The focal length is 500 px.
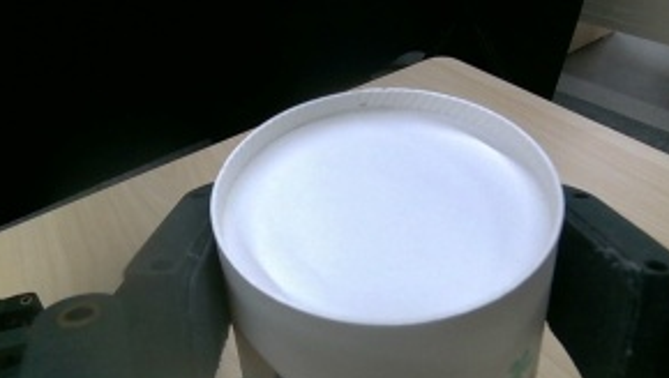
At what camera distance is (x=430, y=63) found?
1.902 ft

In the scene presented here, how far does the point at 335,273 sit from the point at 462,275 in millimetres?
19

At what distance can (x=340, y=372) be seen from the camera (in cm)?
7.0

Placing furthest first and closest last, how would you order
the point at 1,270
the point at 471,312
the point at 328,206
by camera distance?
1. the point at 1,270
2. the point at 328,206
3. the point at 471,312

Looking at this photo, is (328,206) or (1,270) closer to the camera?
(328,206)

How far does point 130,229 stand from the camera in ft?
1.355

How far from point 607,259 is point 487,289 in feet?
0.065

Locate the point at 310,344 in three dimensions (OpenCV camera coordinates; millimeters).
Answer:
(-3, 21, 69)

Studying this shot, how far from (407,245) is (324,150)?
0.026 m

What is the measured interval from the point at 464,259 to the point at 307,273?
2.4cm

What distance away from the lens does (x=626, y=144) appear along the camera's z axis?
0.424 m

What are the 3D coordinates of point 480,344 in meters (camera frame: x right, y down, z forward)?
(0.020, 0.022, 0.070)

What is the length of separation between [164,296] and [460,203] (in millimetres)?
48

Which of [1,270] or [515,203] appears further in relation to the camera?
[1,270]

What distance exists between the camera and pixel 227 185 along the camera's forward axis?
3.39 inches

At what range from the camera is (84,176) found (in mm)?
690

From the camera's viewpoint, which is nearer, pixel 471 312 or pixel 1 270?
pixel 471 312

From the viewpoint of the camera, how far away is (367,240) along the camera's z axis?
3.16 inches

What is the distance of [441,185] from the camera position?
8.7 centimetres

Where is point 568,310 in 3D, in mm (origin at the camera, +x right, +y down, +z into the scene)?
(41, 21, 87)

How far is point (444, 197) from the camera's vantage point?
8.5cm

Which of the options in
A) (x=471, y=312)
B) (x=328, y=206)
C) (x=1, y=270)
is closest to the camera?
(x=471, y=312)

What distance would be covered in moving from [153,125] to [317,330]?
2.296ft
